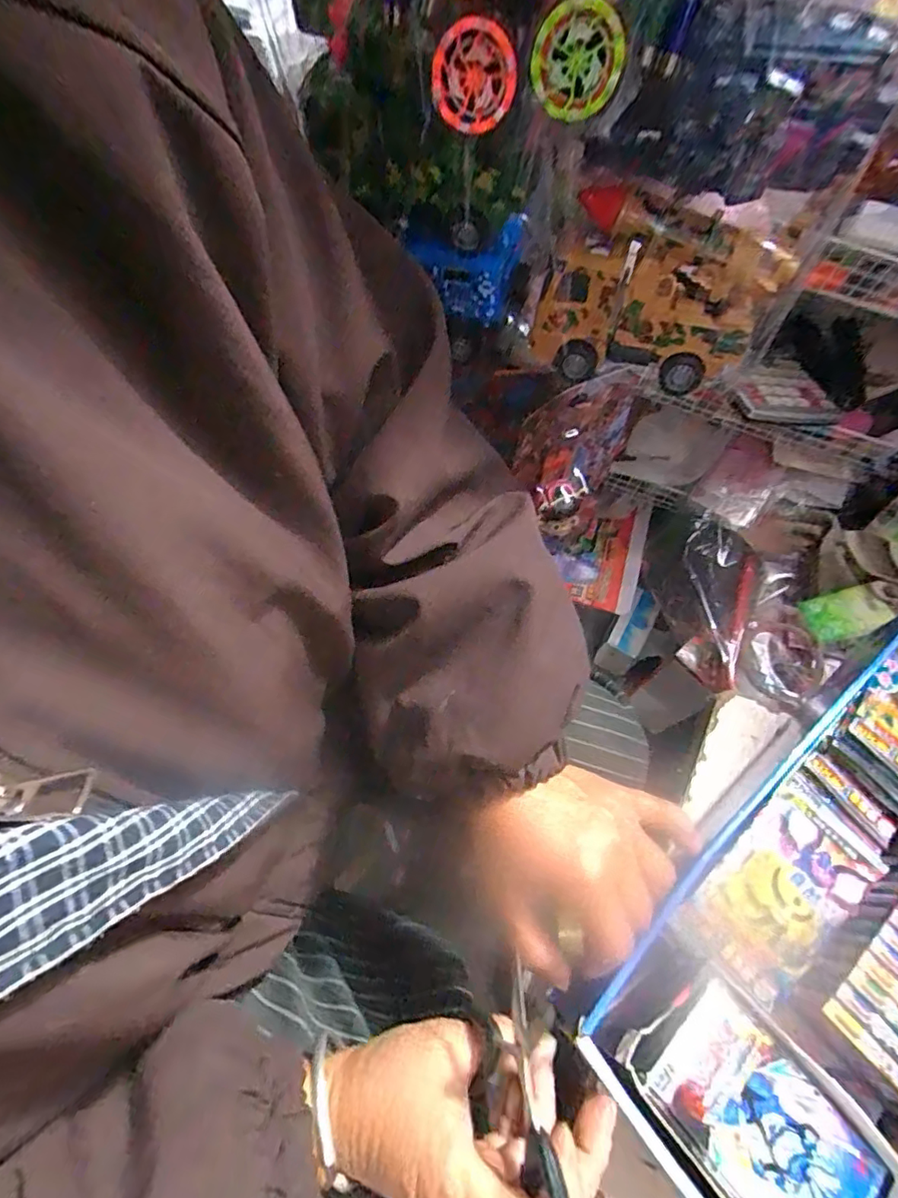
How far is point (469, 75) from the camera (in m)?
0.272
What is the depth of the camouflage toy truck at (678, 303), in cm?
38.8
